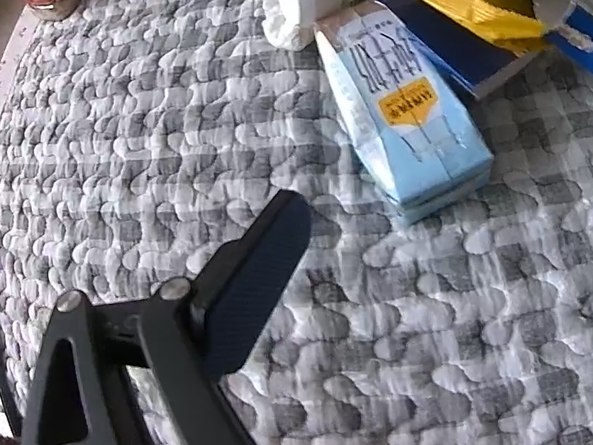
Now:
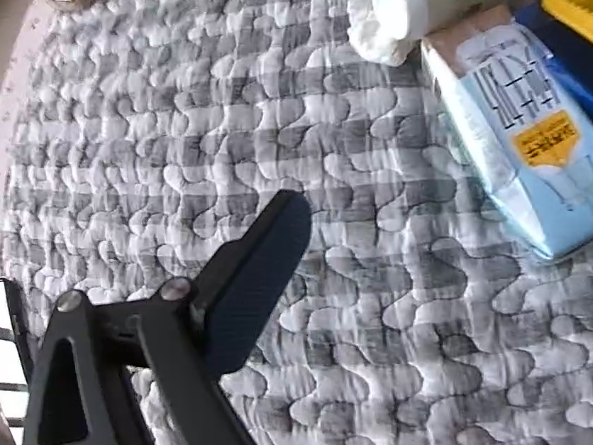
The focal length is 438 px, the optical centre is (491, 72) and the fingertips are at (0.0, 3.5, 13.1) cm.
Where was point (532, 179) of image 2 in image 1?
[391, 135]
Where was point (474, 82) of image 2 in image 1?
[349, 55]
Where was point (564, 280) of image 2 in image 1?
[432, 239]
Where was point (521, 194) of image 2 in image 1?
[379, 148]
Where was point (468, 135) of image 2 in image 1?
[341, 99]
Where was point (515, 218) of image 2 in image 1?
[374, 171]
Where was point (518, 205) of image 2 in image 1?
[376, 158]
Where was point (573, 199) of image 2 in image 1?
[423, 152]
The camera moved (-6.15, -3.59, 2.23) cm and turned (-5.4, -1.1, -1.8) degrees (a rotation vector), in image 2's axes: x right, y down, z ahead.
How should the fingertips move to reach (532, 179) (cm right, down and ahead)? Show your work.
Same point in image 1: (391, 135)
Lens distortion: small
Corrected for the turn = (391, 135) rotated by (5.4, 1.1, 1.8) degrees = (399, 90)
Shift in x = 399 - 532 = -133 px
Pixels from centre = 399 - 491 = -92 px
Depth = (focal length · move right - pixels from centre · move ahead) / shift = (438 · (-6.15) - (-92) · 2.23) / (-133) = (-2693.7 - (-205.16)) / (-133) = -2488.54 / (-133) = 18.7 cm
Right of the camera = (x - centre x) · depth / focal length = (532 - 491) · 18.7 / 438 = 1.8 cm
Down from the camera = (y - centre y) · depth / focal length = (179 - 72) · 18.7 / 438 = 4.6 cm
From the fingertips = (right, down, depth) - fingertips = (1.8, 4.6, 18.7) - (0.0, 3.5, 13.1) = (1.8, 1.1, 5.6) cm
Between the fingers? no
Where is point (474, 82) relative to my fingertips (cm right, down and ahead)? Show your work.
Same point in image 1: (349, 55)
Lens distortion: small
Corrected for the turn = (349, 55) rotated by (5.4, 1.1, 1.8) degrees = (358, 9)
Shift in x = 358 - 474 = -116 px
Pixels from centre = 358 - 491 = -133 px
Depth = (focal length · move right - pixels from centre · move ahead) / shift = (438 · (-6.15) - (-133) · 2.23) / (-116) = (-2693.7 - (-296.59)) / (-116) = -2397.11 / (-116) = 20.7 cm
Right of the camera = (x - centre x) · depth / focal length = (474 - 491) · 20.7 / 438 = -0.8 cm
Down from the camera = (y - centre y) · depth / focal length = (82 - 72) · 20.7 / 438 = 0.5 cm
From the fingertips = (right, down, depth) - fingertips = (-0.8, 0.5, 20.7) - (0.0, 3.5, 13.1) = (-0.8, -3.0, 7.6) cm
Between the fingers? no
